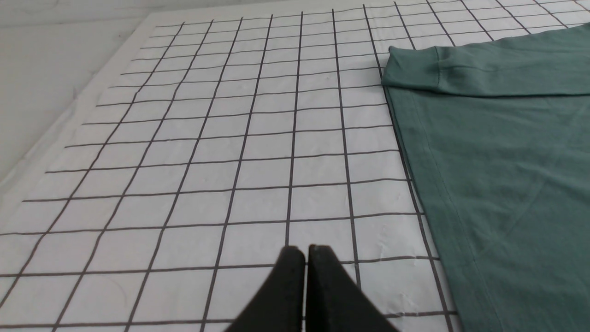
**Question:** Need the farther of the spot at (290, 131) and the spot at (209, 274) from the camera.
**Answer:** the spot at (290, 131)

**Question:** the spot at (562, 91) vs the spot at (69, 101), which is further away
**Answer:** the spot at (69, 101)

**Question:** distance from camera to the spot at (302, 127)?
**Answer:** 40.7 cm

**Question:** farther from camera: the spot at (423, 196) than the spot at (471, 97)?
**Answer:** nope

